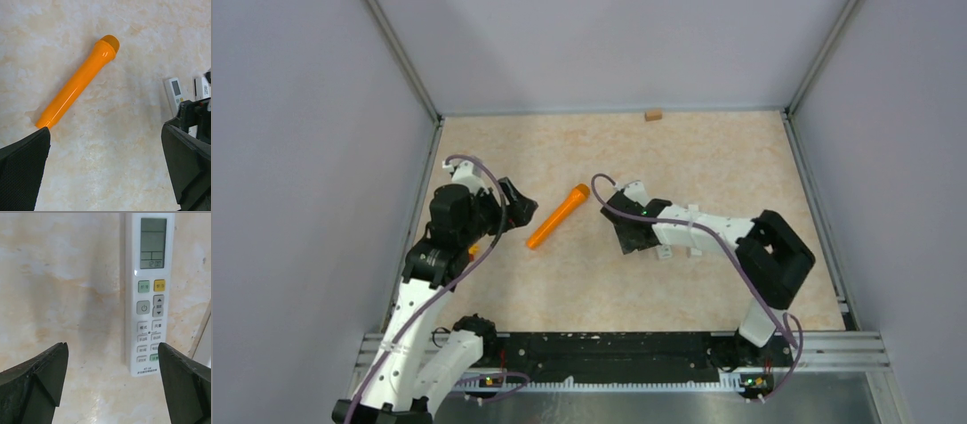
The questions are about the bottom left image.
Operator: Is the closest approach of the TCP's axis to the white remote control at <148, 292> within 2 centimetres? Format: JSON
Robot: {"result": false}
Operator: How far does the arm still need to advance before the fingertips are even with the white remote control at <148, 292>? Measure in cm. Format: JSON
Robot: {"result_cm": 4.3}
